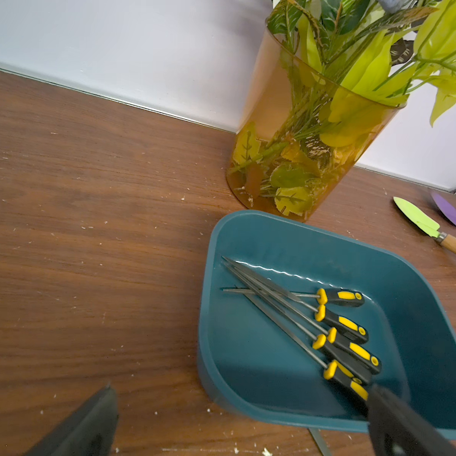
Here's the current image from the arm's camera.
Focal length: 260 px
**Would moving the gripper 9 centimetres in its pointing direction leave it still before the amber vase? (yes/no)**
Yes

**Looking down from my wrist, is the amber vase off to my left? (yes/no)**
No

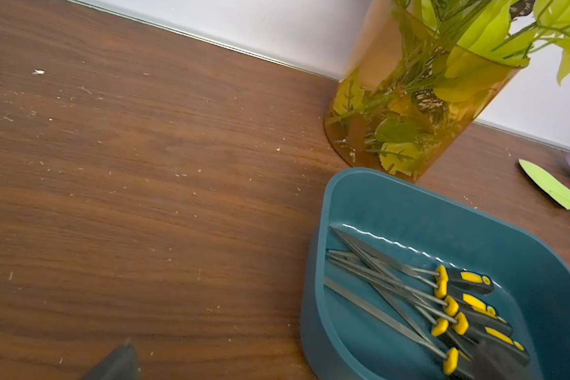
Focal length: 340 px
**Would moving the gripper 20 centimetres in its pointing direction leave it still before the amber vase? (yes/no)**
Yes

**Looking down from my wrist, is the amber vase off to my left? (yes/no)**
No

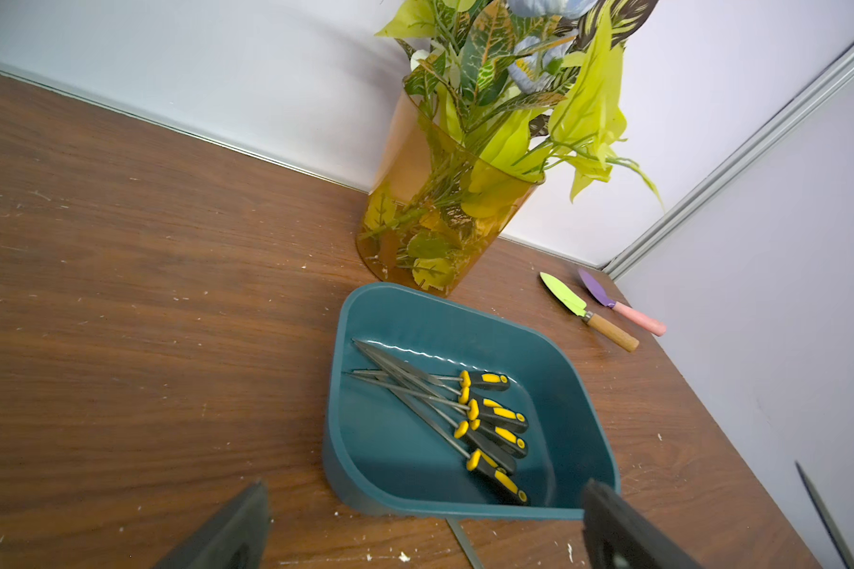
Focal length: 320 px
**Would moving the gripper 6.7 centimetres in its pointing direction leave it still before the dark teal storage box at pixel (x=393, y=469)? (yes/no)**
Yes

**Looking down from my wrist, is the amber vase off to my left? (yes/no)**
No

